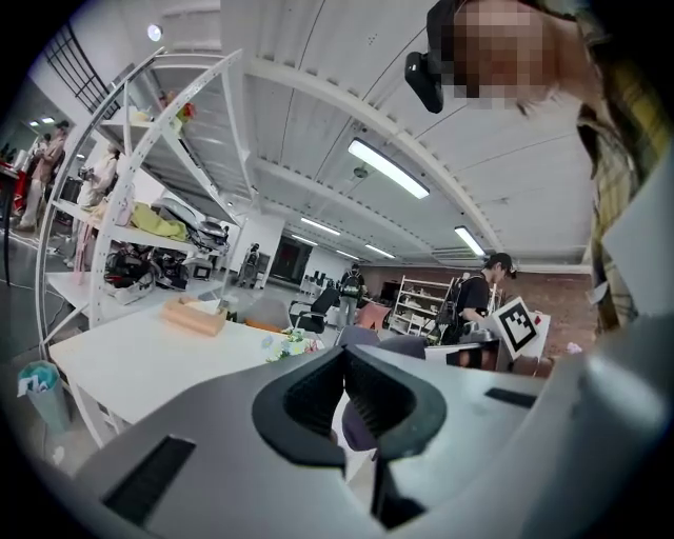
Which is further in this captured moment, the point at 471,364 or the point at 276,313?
the point at 276,313

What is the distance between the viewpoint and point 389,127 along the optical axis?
1286mm

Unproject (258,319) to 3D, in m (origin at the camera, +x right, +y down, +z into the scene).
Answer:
(-0.707, 0.444, 1.244)

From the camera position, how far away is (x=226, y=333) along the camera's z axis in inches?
20.89

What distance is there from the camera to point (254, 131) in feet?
5.911

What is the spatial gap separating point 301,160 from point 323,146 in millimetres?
616

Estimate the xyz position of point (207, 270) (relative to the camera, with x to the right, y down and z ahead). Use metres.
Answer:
(-1.629, 0.024, 1.620)

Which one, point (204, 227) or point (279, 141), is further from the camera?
point (279, 141)

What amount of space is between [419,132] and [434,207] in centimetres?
156.3

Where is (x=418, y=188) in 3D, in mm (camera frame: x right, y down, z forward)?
(1001, -1019, 1797)

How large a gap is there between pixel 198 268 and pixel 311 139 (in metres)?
2.287

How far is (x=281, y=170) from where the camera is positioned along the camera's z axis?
272.7 centimetres

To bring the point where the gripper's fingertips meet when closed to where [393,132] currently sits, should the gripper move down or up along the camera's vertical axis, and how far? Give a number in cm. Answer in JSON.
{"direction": "up", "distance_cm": 147.0}

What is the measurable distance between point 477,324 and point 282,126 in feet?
9.206

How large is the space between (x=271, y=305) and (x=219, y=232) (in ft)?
3.419

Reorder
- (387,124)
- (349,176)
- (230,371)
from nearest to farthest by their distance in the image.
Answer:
1. (230,371)
2. (387,124)
3. (349,176)

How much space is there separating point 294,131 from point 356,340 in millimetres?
2690

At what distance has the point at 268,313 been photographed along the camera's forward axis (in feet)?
4.237

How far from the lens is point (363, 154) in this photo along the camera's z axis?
60.76 inches

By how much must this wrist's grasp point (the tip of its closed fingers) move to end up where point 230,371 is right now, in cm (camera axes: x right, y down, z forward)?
(-32.0, 23.9, 23.9)

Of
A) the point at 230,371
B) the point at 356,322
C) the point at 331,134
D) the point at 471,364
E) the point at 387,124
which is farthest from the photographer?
the point at 356,322

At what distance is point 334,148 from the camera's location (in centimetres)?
201.4

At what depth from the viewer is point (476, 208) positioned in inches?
79.49

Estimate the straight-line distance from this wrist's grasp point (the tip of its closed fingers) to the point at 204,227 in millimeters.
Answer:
1999

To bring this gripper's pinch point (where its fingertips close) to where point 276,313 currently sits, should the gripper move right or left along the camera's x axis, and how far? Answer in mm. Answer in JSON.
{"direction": "left", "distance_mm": 572}

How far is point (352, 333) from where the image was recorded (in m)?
1.085
